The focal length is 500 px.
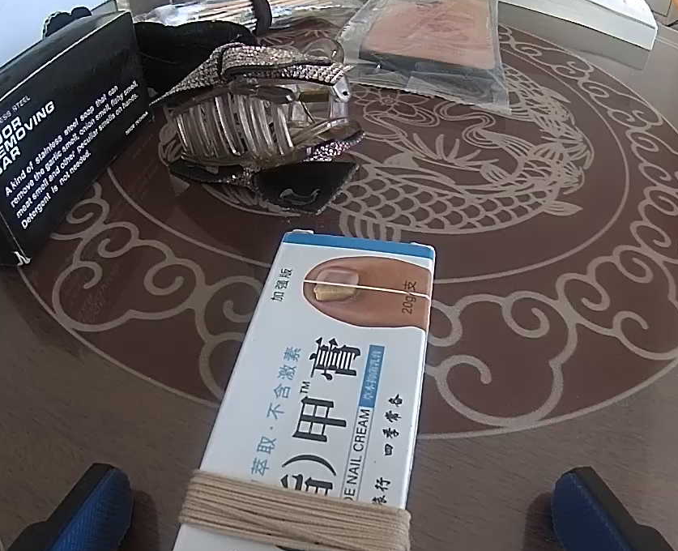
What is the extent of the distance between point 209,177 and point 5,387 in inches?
4.20

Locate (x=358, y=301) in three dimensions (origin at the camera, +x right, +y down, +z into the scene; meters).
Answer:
(0.005, 0.006, 0.119)

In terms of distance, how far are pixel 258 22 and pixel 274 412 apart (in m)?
0.262

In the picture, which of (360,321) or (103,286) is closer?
(360,321)

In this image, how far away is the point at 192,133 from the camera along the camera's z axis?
0.567 feet

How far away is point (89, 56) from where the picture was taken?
16.7 cm

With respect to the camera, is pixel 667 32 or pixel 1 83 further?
pixel 667 32

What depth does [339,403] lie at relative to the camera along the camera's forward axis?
0.328 feet

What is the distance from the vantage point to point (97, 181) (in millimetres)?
194

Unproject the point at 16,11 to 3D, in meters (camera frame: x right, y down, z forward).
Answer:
(-0.260, -0.224, 0.303)

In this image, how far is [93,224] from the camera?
0.574 ft

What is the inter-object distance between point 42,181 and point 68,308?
5.1 cm

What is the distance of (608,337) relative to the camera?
0.461 ft

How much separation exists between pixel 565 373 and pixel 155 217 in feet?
0.490

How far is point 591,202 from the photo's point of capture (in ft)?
0.604

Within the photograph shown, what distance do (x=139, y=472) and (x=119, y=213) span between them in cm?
10.5

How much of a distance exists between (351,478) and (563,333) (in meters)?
0.088

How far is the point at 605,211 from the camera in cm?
18.1

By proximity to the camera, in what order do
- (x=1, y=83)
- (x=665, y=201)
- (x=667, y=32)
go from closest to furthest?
(x=1, y=83)
(x=665, y=201)
(x=667, y=32)

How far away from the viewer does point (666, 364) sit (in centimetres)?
13.4

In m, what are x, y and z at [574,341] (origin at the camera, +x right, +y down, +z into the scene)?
(0.072, 0.019, 0.140)

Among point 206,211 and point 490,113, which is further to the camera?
point 490,113

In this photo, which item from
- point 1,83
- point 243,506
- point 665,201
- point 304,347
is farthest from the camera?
point 665,201
